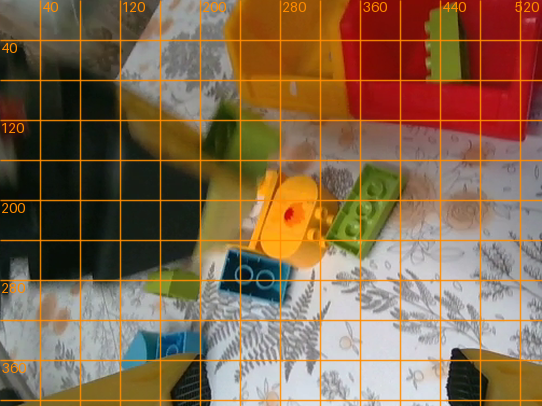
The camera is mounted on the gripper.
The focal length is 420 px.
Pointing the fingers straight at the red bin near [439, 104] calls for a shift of 2.8 inches to the right and 0.9 inches up.
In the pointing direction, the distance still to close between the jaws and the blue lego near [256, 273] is 7.6 inches.
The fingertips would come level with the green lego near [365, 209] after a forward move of 7.9 inches.
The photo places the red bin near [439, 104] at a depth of 10.1 inches.
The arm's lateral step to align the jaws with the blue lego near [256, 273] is 1.9 inches to the left.
